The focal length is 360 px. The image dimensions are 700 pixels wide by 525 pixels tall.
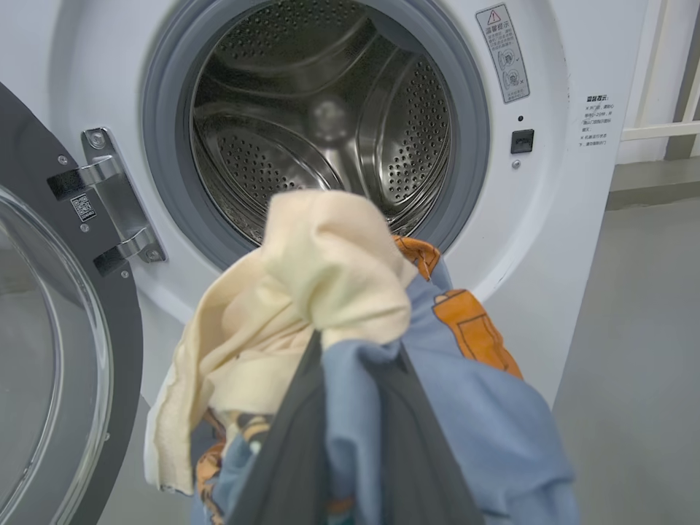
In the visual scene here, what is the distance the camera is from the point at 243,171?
0.68m

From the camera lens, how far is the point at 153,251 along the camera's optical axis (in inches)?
14.71

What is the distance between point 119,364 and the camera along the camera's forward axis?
0.32 meters

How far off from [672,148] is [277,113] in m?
1.56

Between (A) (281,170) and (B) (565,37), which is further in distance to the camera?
(A) (281,170)

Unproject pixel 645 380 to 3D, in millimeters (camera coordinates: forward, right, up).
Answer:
(593, 514, -206)

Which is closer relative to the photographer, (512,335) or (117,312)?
(117,312)

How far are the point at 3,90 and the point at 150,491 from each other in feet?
1.89

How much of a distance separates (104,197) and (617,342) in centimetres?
85.0

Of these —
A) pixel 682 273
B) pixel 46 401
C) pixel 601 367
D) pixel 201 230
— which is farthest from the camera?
pixel 682 273

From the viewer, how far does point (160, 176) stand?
1.111 ft

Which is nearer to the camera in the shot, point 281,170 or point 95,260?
point 95,260

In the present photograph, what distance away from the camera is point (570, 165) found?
333 mm

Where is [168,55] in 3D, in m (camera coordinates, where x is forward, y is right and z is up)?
(0.288, -0.147, 0.168)

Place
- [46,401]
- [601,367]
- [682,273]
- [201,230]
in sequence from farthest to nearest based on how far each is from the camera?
[682,273]
[601,367]
[201,230]
[46,401]

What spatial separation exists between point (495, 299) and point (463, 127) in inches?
7.94

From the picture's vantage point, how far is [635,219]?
108.9 cm

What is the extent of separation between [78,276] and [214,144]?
442mm

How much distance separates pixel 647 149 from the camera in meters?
1.32

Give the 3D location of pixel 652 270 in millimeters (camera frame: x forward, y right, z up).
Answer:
(855, 759, -20)

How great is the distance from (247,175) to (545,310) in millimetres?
546

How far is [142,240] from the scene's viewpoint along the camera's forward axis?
357mm

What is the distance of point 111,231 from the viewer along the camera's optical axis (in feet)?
1.06
